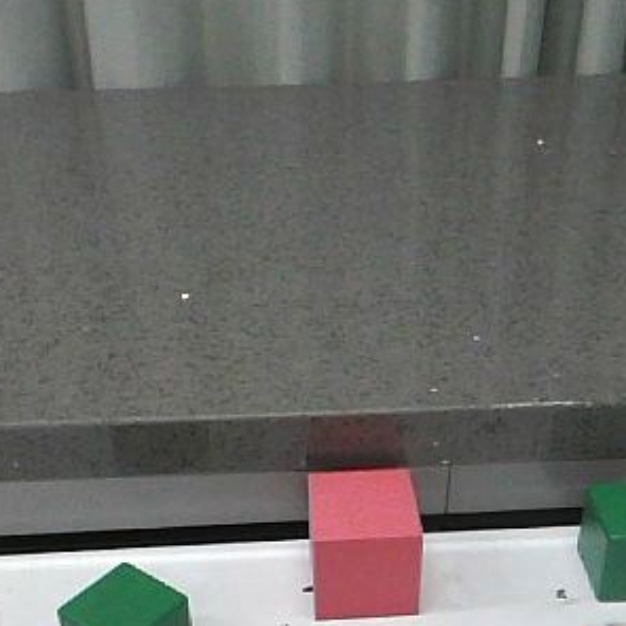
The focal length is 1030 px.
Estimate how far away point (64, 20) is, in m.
1.102
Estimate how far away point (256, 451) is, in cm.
59.9
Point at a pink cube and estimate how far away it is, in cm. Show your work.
Location: (362, 512)
Opposite edges: (362, 470), (371, 615)
Size in the image = sqrt((371 - 362)**2 + (615 - 470)**2) = 145 px
Real size ~ 8.2 cm
Distance = focal length * real size / size in the image = 1030 * 8.2 / 145 = 58.2 cm
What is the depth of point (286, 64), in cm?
109.2
